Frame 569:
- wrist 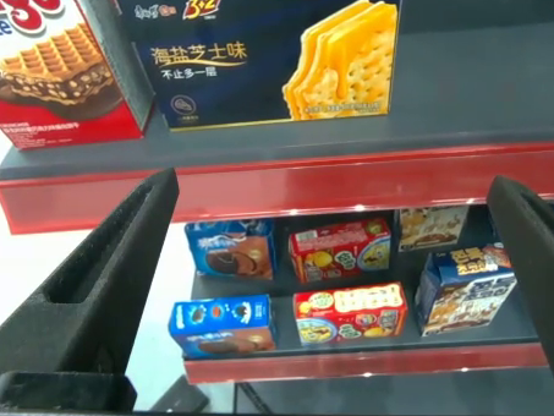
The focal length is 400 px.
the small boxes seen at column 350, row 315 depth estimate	0.51 metres
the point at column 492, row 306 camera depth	0.49 metres
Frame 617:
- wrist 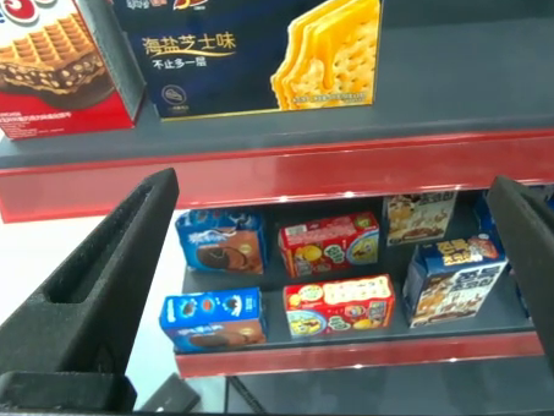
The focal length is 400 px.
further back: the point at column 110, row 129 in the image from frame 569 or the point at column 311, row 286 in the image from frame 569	The point at column 311, row 286 in the image from frame 569
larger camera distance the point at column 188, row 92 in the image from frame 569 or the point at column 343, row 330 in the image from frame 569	The point at column 343, row 330 in the image from frame 569
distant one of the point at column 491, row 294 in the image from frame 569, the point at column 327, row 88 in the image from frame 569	The point at column 491, row 294 in the image from frame 569
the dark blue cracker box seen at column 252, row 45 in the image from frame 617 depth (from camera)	0.24 metres
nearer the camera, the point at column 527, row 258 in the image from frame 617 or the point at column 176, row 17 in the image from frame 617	The point at column 527, row 258 in the image from frame 617
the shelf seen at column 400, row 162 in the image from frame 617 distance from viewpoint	0.27 metres
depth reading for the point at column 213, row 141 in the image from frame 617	0.27 metres
